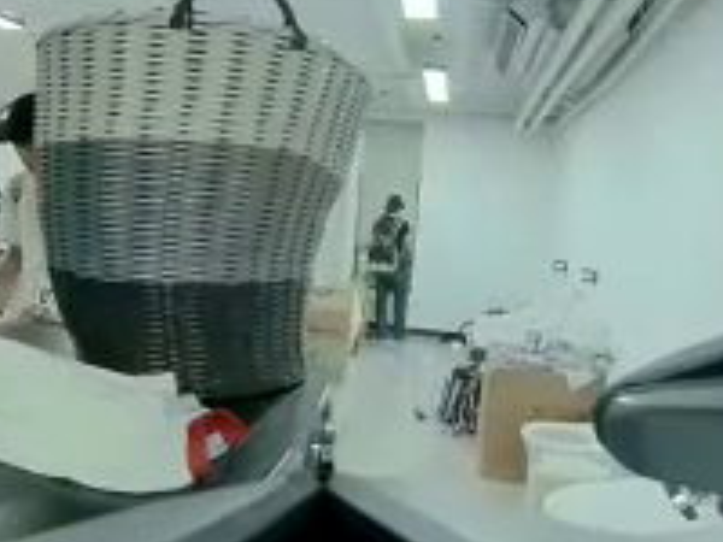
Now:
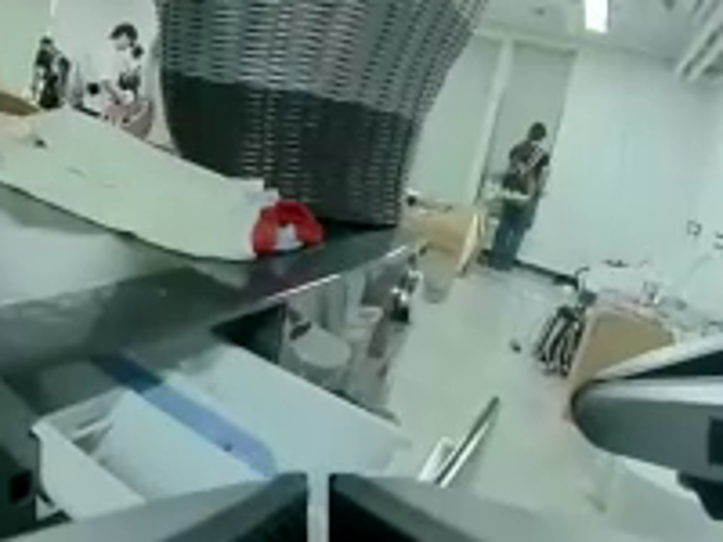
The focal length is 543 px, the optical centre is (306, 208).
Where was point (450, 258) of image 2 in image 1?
[339, 339]
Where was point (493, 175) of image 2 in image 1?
[362, 249]
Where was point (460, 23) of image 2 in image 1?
[333, 179]
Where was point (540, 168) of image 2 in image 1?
[402, 237]
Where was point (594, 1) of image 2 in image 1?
[433, 76]
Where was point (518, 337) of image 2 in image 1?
[420, 405]
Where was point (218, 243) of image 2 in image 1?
[153, 474]
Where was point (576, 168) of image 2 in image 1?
[439, 227]
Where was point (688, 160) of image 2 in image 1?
[544, 206]
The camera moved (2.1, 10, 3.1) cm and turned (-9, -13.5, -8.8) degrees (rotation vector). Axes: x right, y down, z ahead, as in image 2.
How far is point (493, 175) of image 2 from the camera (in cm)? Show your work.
Match in image 1: (362, 249)
Lens distortion: small
With the camera's turn undone = (362, 249) rotated by (9, 13.5, 8.8) degrees = (496, 182)
Shift in y = 182 - 175 = 7 px, too small to triangulate
Depth ≈ 425.6 cm
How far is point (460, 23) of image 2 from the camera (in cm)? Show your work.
Match in image 1: (333, 179)
Lens distortion: too large to triangulate
Depth ≈ 63.3 cm
